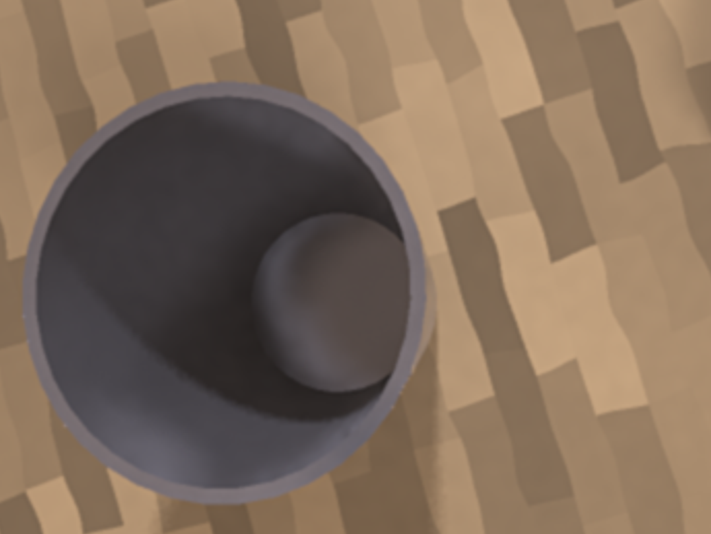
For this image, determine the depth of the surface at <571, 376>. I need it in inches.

I'd estimate 12 inches.

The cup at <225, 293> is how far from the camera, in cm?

It's about 31 centimetres away.

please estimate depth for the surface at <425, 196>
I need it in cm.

33 centimetres.

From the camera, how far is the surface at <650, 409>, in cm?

Its depth is about 31 centimetres.

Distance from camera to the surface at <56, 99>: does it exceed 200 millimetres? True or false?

True.

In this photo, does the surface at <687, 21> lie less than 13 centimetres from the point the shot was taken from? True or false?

False.

